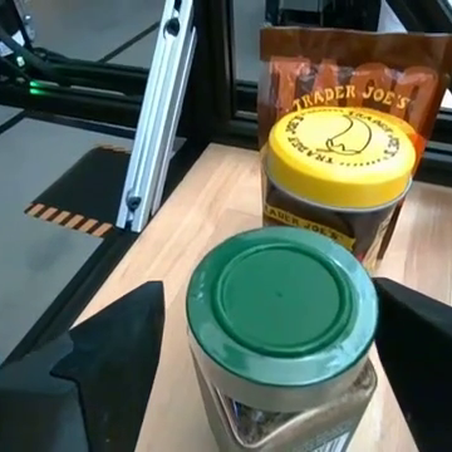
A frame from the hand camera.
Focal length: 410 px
Is the gripper more to the left than the orange-brown packet located at (359,69) is?
Yes.
For alignment with the yellow-lidded jar located at (339,158), how should the TCP move sideways and vertically in the tool frame? Roughly is fine. Answer in a sentence.
Getting the TCP in line with the yellow-lidded jar located at (339,158) takes 2 cm right and 3 cm up.
Give the up/down error between the gripper's forward axis and the orange-brown packet located at (359,69), measured in the wrist camera view. Roughly is fine. Answer in a sentence.
In the wrist view, the vertical jog that puts the tool tip in line with the orange-brown packet located at (359,69) is 6 cm up.
The yellow-lidded jar located at (339,158) — depth? Roughly is fine. Answer in a sentence.
Relative to the camera, the yellow-lidded jar located at (339,158) sits at a depth of 13 cm.
how far is the orange-brown packet located at (359,69) in front of gripper along the direction its pointing
Roughly is fine. Answer in a sentence.
Depth-wise, along the approach, the orange-brown packet located at (359,69) lies in front of the fingers by 9 cm.
Straight-line distance, gripper fingertips to the green-lidded jar located at (280,313)? Roughly is fine. Answer in a sentence.
Right now, the green-lidded jar located at (280,313) is 2 cm from the gripper tips.
